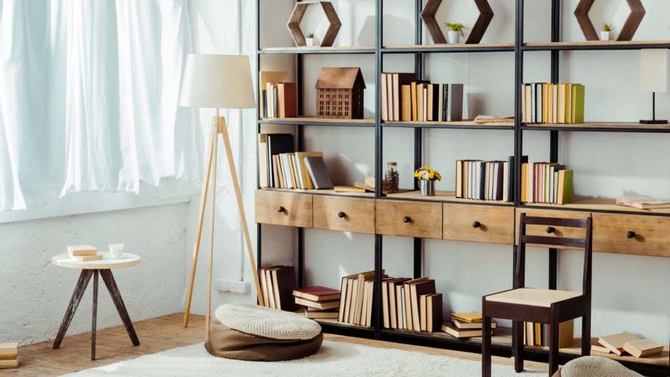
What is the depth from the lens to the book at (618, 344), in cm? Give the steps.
Edges: (600, 344), (638, 337)
True size parallel to the image plane ≈ 20.6 cm
Size in pixels = √((638 − 600)² + (344 − 337)²) = 39 px
Focal length ≈ 880 px
Distance = focal length × true size / size in pixels = 880 × 20.6 / 39 = 464.8 cm
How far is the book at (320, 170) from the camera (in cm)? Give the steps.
Edges: (312, 156), (324, 189)
True size parallel to the image plane ≈ 22.0 cm
Size in pixels = √((324 − 312)² + (189 − 156)²) = 35 px
Distance = focal length × true size / size in pixels = 880 × 22.0 / 35 = 553.1 cm
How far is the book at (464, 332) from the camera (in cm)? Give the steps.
Edges: (441, 327), (482, 335)
True size parallel to the image plane ≈ 23.9 cm
Size in pixels = √((482 − 441)² + (335 − 327)²) = 42 px
Distance = focal length × true size / size in pixels = 880 × 23.9 / 42 = 500.8 cm
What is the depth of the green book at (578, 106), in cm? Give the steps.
Edges: (578, 83), (578, 123)
True size parallel to the image plane ≈ 21.1 cm
Size in pixels = 123 − 83 = 40 px
Distance = focal length × true size / size in pixels = 880 × 21.1 / 40 = 464.2 cm
